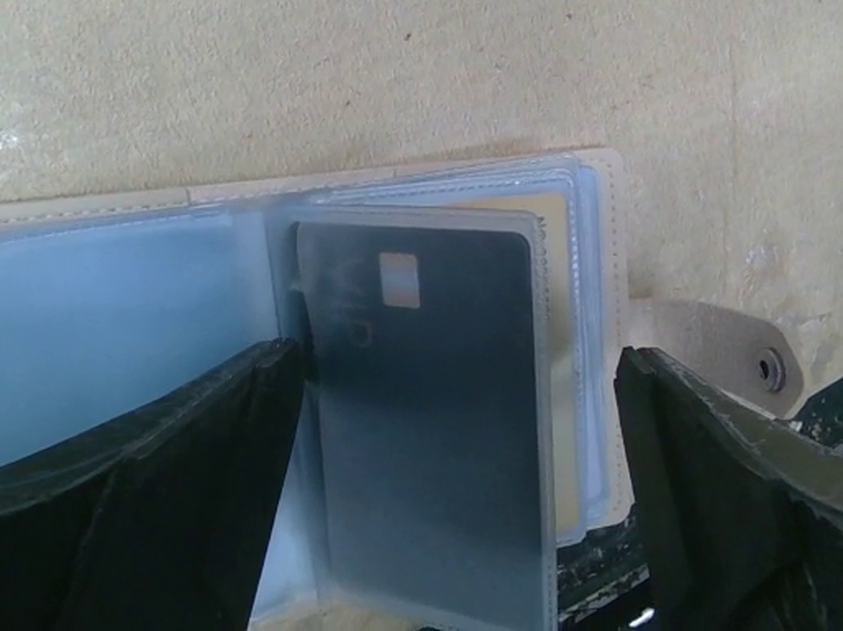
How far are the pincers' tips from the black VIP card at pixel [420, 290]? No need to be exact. Approx. 2 cm.
